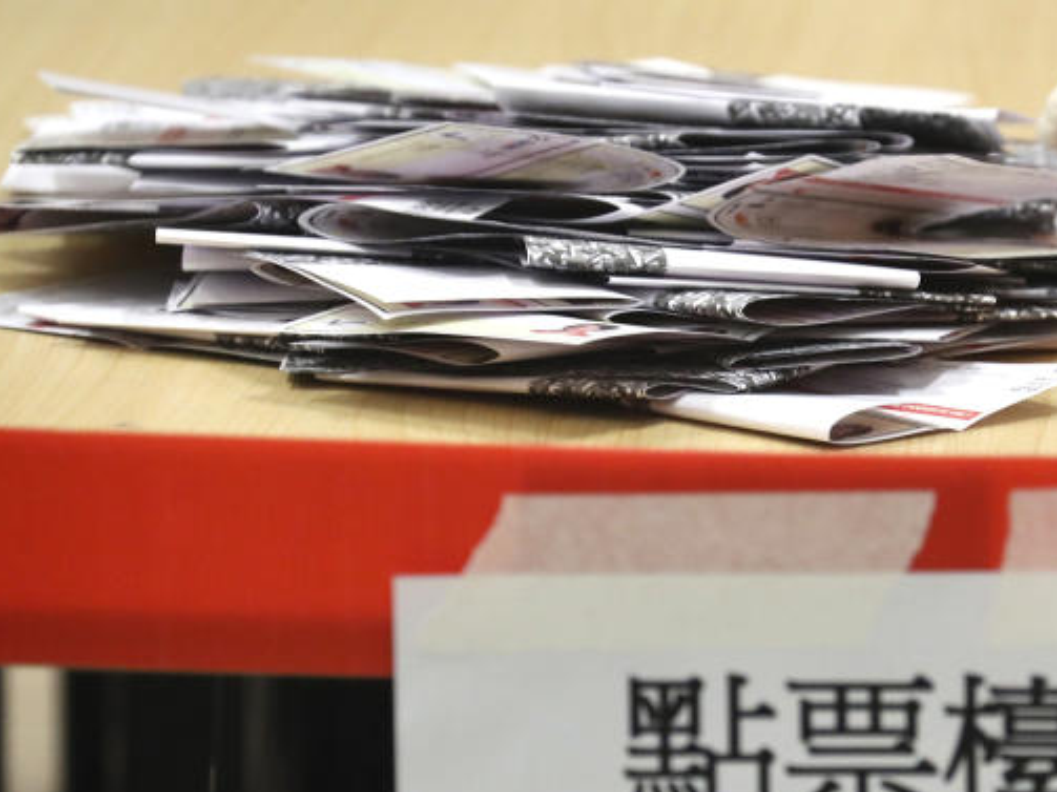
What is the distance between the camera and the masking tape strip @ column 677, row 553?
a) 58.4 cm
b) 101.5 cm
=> b
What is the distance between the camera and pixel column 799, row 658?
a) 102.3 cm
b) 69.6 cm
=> a
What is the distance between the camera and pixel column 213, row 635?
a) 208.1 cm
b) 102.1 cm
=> b
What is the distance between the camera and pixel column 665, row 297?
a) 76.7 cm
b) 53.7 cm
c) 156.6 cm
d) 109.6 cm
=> d
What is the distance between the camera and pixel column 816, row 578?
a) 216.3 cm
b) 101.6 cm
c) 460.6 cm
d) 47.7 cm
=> b
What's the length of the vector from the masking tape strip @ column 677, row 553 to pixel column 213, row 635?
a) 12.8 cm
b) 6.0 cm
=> a
